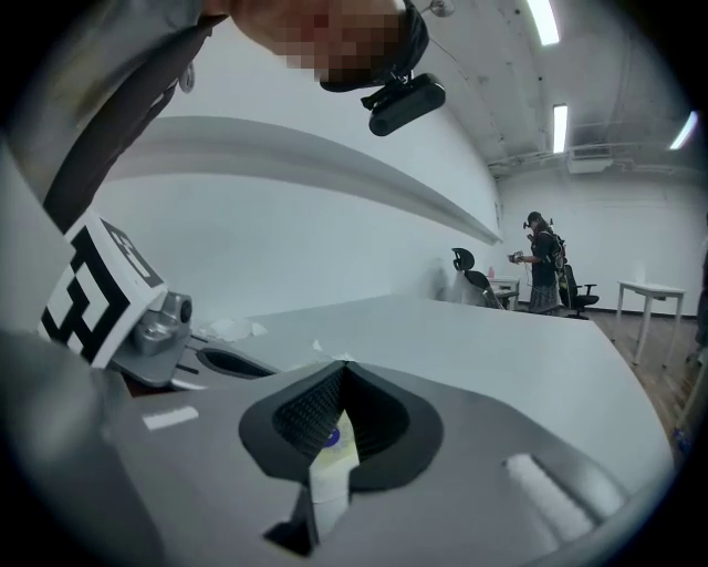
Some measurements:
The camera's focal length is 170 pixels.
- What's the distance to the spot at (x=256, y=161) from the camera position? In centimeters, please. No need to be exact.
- 57 centimeters.
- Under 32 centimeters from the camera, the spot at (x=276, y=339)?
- No.
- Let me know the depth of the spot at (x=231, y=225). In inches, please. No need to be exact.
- 22 inches.
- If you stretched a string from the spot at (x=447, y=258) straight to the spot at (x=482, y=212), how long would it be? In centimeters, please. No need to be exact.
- 120 centimeters.
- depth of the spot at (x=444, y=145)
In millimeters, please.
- 1253 millimeters.
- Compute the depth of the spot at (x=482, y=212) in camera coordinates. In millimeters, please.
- 1898 millimeters.
